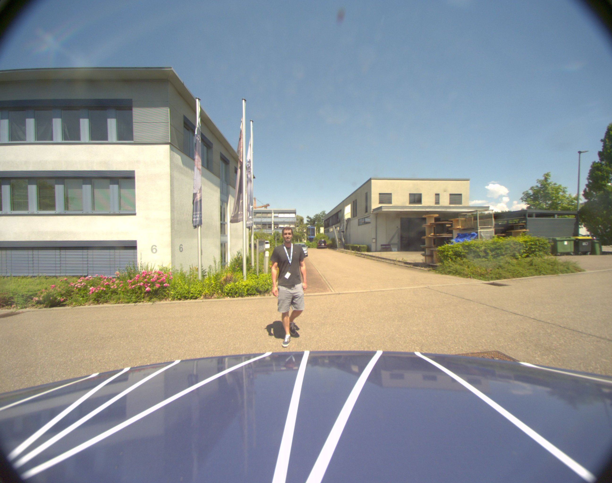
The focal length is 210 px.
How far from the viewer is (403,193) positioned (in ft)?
86.9

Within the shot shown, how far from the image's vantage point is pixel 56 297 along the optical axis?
6114 mm

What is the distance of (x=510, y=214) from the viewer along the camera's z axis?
17333 millimetres

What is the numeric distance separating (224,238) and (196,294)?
431 inches

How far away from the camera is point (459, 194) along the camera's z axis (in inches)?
1060

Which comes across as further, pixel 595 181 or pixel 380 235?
pixel 380 235

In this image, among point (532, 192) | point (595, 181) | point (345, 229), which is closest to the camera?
point (595, 181)

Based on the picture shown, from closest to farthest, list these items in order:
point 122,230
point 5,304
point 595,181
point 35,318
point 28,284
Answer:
point 35,318
point 5,304
point 28,284
point 122,230
point 595,181

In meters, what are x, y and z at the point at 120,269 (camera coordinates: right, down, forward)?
(-8.70, 1.19, 10.00)

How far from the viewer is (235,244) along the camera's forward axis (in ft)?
61.4

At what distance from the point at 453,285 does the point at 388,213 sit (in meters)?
18.7

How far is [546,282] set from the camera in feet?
25.6

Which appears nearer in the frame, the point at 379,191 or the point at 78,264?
the point at 78,264

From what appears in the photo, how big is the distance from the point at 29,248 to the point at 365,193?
28.7 meters

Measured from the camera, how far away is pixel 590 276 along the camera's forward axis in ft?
28.2

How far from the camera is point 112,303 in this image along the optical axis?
6348 mm

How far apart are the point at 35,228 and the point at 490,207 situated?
1416 inches

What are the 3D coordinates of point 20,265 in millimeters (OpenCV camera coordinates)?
(-13397, 1012, 10029)

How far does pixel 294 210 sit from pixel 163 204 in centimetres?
4928

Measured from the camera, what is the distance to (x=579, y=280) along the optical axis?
309 inches

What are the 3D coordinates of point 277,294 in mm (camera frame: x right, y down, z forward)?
(-460, 770, 3276)

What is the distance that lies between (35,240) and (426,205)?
32254 millimetres
